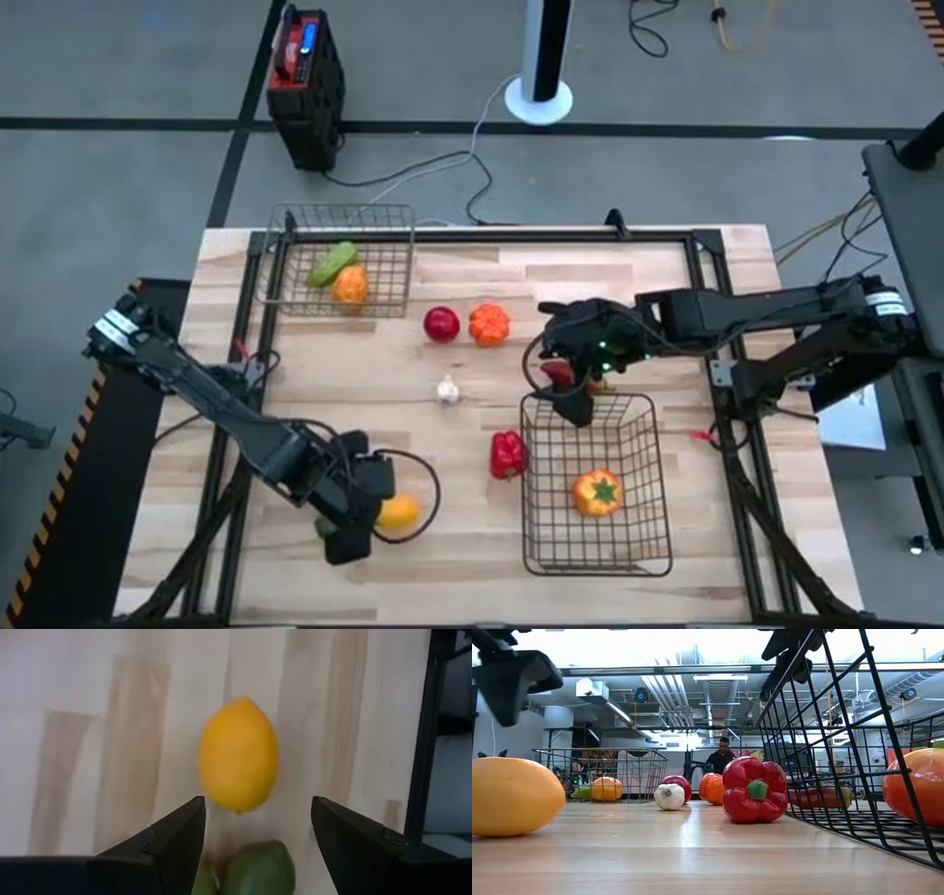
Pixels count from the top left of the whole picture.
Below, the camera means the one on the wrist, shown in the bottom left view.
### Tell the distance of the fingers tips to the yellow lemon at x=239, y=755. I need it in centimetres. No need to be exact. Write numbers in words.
four centimetres

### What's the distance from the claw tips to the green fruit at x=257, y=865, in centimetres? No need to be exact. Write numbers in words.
seven centimetres

